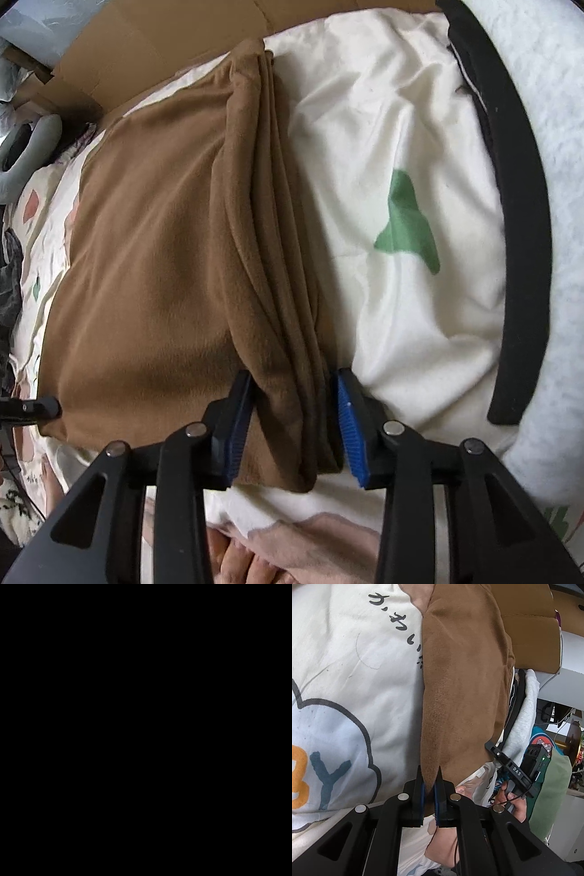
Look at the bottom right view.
- Would you say the cream bedspread at column 338, row 651 lies more than 0.032 m from where the camera is? Return a boolean.
- true
- Would you say the brown fleece garment at column 462, row 685 lies more than 0.36 m from where the camera is? Return a boolean.
- false
- Would you say the point at column 336, row 791 lies more than 0.03 m from where the camera is? Return a boolean.
- true
- Would you say the point at column 433, row 628 lies more than 0.06 m from where the camera is? Return a boolean.
- true
- Would you say the point at column 435, row 765 lies more than 0.23 m from where the camera is? Return a boolean.
- false
- Would you say the point at column 330, row 720 lies more than 0.05 m from where the camera is? Return a boolean.
- true
